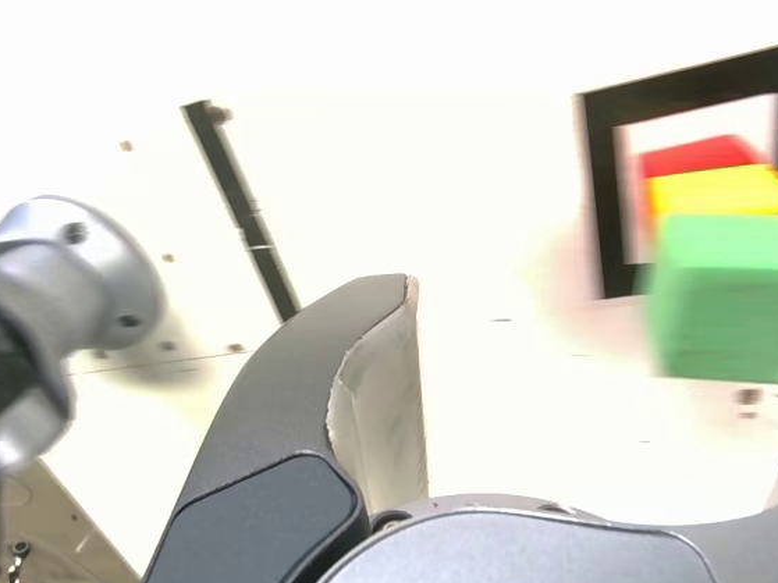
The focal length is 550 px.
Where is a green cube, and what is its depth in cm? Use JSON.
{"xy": [736, 287], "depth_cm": 15.4}
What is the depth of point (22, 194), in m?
0.32
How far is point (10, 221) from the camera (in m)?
0.32
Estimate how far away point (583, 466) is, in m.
0.36
